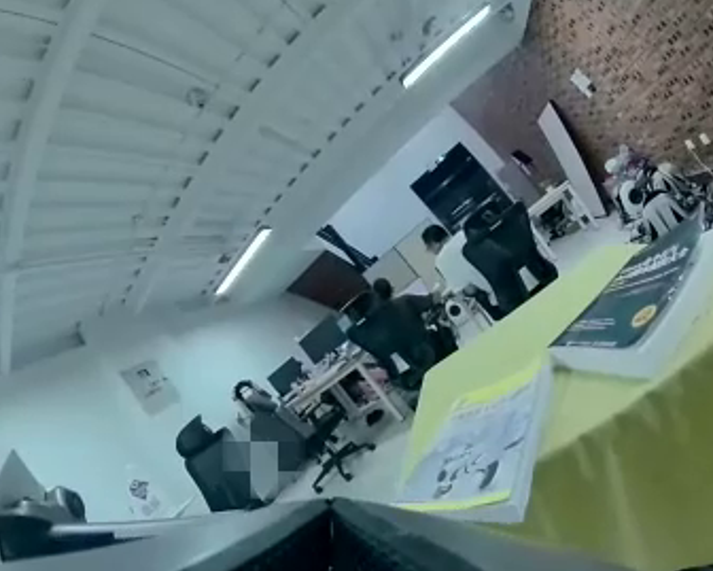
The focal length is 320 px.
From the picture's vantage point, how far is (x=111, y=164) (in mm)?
2000

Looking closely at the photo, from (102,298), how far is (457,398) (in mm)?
3878

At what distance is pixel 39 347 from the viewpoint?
247.6cm

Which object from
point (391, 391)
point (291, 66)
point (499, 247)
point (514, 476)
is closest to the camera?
point (514, 476)

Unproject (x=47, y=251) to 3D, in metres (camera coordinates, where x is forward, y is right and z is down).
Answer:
(1.998, -2.474, -0.397)

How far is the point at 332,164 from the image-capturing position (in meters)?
4.259

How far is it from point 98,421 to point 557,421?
3585mm

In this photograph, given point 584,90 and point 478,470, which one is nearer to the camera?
point 478,470

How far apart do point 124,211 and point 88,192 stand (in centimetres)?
45.2

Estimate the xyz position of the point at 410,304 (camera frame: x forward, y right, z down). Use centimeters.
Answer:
(261.4, 44.0, 14.9)

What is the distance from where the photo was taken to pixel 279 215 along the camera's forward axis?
4.535m

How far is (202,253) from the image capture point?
3.979 metres

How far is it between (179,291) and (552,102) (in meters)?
5.949

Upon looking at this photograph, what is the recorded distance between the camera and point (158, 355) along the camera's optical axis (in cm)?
340.3

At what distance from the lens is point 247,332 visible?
484.8 centimetres

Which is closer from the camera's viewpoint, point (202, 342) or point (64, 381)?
point (64, 381)

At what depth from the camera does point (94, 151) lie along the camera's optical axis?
1.804 m

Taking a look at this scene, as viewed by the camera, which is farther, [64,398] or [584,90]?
[584,90]

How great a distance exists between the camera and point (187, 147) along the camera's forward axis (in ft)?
8.127

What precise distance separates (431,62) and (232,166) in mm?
2243

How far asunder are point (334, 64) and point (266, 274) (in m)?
3.373

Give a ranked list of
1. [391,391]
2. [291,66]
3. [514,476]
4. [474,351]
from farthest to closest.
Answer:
[391,391] → [291,66] → [474,351] → [514,476]

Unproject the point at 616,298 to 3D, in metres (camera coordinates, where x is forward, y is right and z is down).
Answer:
(0.407, 0.376, 0.004)
